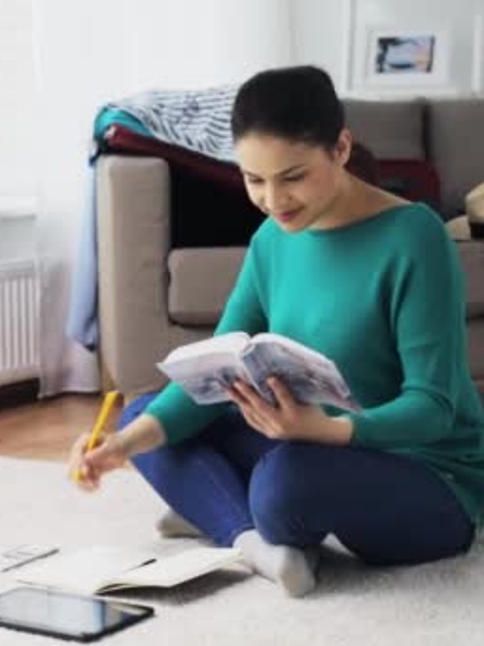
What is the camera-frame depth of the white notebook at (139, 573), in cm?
207.4
